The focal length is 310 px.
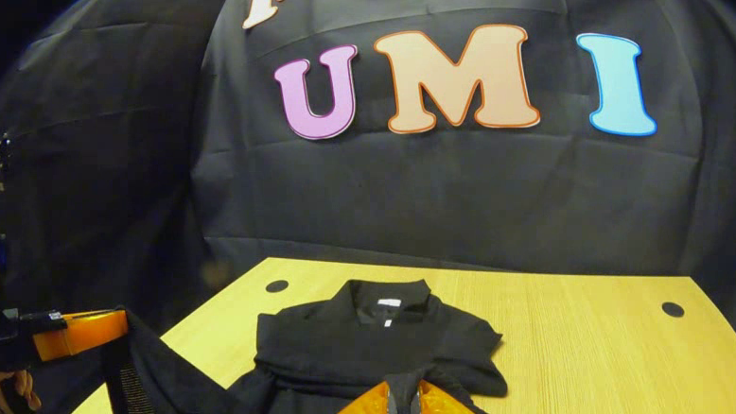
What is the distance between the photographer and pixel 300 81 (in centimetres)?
85.9

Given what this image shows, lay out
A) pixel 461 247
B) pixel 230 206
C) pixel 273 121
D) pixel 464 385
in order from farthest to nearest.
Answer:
1. pixel 230 206
2. pixel 273 121
3. pixel 461 247
4. pixel 464 385

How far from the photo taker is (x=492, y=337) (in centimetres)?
36.3

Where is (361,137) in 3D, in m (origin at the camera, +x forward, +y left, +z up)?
(0.811, 0.018, 0.212)

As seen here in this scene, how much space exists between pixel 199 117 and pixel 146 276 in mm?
660

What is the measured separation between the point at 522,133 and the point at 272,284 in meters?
0.673

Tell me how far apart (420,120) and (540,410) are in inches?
27.56

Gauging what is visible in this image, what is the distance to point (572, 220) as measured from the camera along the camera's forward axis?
0.595 m

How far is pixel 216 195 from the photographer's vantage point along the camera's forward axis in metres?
1.062

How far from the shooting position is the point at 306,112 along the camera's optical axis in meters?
0.871

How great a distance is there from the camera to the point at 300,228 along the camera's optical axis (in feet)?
3.156

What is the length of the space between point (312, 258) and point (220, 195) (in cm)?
44.9

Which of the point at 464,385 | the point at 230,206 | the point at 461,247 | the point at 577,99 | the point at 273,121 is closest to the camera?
the point at 464,385

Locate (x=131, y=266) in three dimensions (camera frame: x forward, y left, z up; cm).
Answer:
(78.4, 78.1, -15.3)

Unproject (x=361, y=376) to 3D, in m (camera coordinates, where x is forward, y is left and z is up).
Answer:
(0.300, 0.010, -0.212)

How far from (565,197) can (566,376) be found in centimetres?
46.0

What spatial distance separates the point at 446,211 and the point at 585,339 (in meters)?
0.469

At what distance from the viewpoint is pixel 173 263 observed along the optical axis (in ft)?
3.142

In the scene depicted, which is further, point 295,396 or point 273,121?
point 273,121

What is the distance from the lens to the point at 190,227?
3.450ft

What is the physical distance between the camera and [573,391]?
0.819 feet

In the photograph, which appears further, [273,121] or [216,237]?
[216,237]
